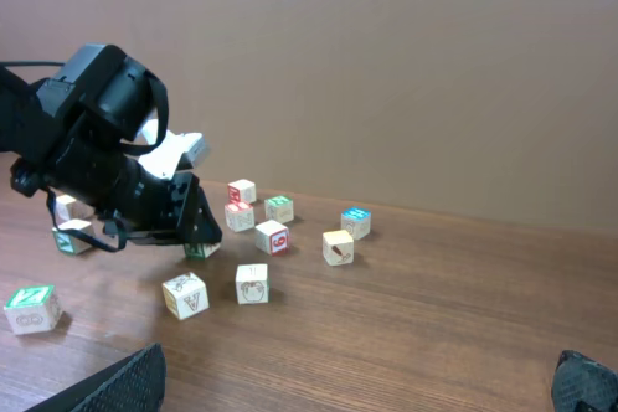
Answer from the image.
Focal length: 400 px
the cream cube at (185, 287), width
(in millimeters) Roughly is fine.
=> 40mm
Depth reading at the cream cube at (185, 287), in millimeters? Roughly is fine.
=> 382mm
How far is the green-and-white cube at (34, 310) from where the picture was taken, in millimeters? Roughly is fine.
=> 352mm
